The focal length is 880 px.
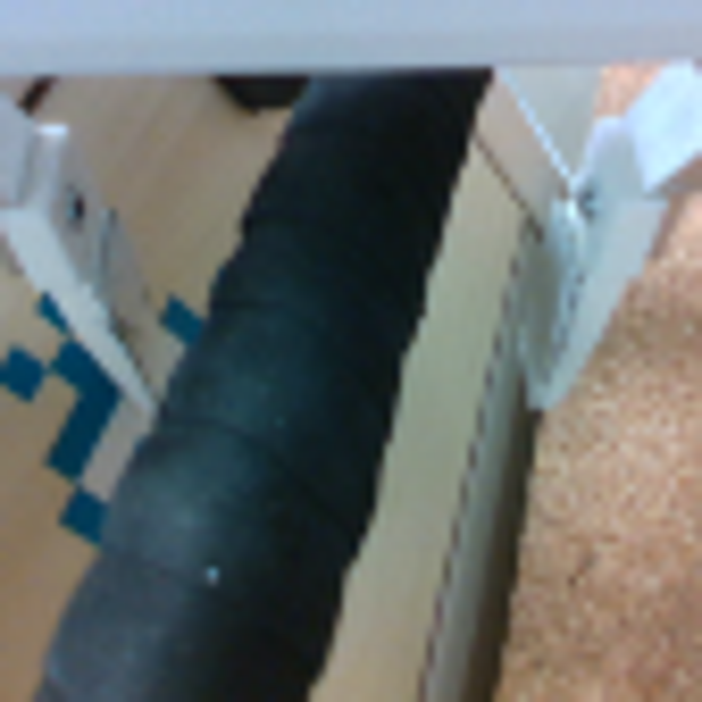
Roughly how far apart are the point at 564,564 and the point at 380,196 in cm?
15.4

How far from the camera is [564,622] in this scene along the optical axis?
241 millimetres

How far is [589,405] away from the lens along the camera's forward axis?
277 millimetres

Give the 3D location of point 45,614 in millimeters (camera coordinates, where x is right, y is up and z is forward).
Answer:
(-58, -49, 165)

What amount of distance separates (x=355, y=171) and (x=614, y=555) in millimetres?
155

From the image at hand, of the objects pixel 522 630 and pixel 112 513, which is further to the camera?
pixel 522 630

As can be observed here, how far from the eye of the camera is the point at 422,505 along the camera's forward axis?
0.255m

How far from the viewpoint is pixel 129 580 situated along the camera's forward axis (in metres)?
0.102

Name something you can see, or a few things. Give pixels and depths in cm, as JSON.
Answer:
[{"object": "blurred dark cylinder", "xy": [271, 463], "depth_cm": 10.8}]

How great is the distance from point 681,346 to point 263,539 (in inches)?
7.96

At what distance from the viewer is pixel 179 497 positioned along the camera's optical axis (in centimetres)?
10.6

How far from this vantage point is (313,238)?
0.126m

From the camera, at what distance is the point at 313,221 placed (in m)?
0.128

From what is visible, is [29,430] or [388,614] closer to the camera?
[29,430]

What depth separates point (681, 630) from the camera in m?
0.222

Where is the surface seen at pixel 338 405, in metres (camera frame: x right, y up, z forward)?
(-0.003, -0.007, 0.115)

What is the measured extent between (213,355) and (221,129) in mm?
113

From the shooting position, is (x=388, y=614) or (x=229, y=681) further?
(x=388, y=614)
